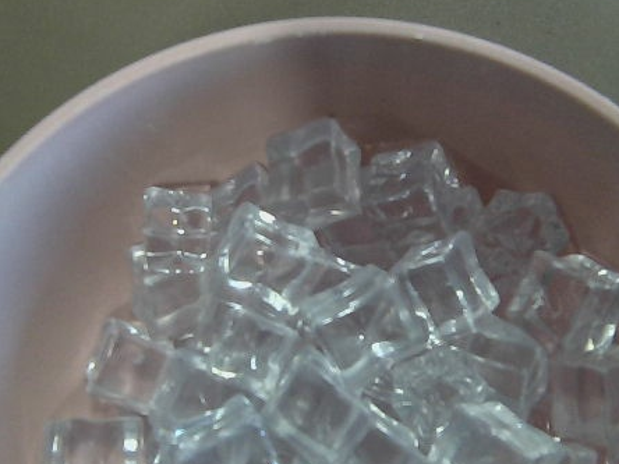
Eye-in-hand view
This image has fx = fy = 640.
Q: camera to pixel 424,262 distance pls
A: 17.6 centimeters
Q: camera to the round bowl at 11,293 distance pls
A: 16.4 centimeters
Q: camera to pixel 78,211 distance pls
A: 16.8 centimeters
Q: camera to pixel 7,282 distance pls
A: 16.1 centimeters
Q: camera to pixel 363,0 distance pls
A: 23.2 centimeters
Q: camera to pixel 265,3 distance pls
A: 23.5 centimeters
